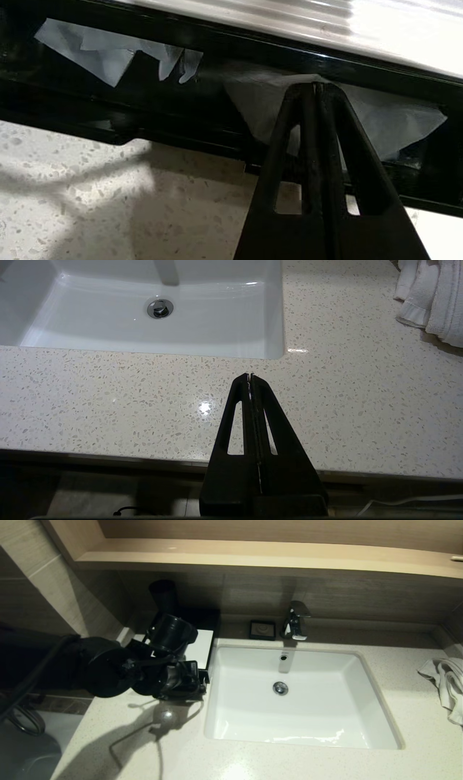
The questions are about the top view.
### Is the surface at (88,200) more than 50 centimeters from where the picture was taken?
No

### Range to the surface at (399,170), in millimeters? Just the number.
160

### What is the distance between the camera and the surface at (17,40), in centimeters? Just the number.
18.3

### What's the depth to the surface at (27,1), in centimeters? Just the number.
12.7

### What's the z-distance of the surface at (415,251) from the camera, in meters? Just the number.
0.071

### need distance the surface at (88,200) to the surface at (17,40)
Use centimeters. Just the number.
8.1

